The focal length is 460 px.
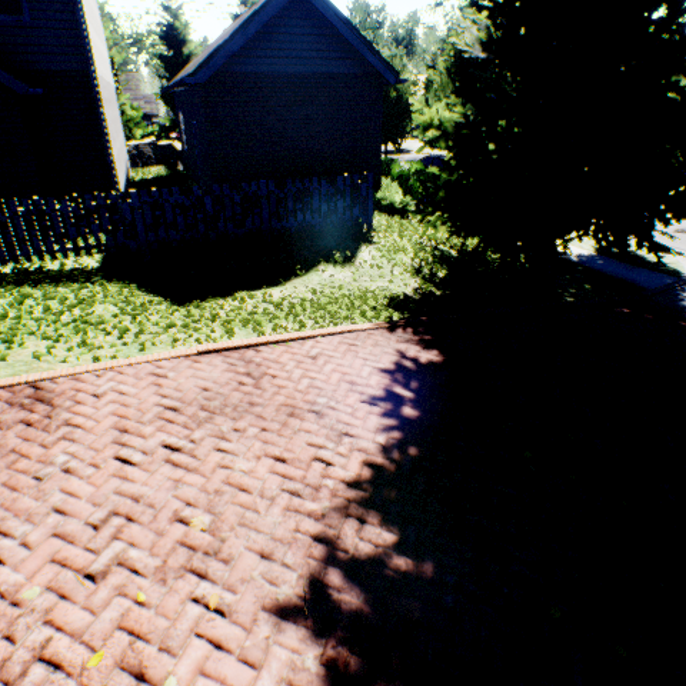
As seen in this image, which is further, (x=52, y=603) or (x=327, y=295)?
(x=327, y=295)

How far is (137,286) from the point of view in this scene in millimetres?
8558

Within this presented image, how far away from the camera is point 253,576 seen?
3587 millimetres

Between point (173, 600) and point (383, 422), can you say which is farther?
point (383, 422)

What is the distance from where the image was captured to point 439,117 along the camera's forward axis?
9307 mm

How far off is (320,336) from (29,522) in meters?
4.25

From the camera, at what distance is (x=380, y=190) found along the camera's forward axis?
14.3 m

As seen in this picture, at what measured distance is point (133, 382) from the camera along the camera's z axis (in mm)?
5778

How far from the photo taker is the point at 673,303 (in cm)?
1018

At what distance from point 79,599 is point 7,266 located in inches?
321

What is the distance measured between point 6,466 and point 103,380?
4.91ft

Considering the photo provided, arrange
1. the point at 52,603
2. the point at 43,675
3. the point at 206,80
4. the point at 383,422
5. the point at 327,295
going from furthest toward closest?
the point at 206,80 → the point at 327,295 → the point at 383,422 → the point at 52,603 → the point at 43,675

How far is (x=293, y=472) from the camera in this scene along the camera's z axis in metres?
4.56

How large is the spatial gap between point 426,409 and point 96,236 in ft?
24.8

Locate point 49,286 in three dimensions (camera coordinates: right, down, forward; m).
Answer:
(-5.30, -1.05, 8.24)

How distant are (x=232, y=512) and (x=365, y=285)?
6360mm

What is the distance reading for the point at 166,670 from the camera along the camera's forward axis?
9.88 feet

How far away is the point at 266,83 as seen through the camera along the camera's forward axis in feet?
38.1

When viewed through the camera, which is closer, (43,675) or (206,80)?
(43,675)

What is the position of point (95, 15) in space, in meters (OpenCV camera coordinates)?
(-7.69, -10.16, 13.27)

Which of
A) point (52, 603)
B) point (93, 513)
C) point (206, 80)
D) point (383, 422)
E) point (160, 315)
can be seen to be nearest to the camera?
point (52, 603)

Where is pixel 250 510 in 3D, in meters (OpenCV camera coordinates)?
(-0.80, 1.42, 4.12)

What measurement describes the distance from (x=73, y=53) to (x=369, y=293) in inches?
344
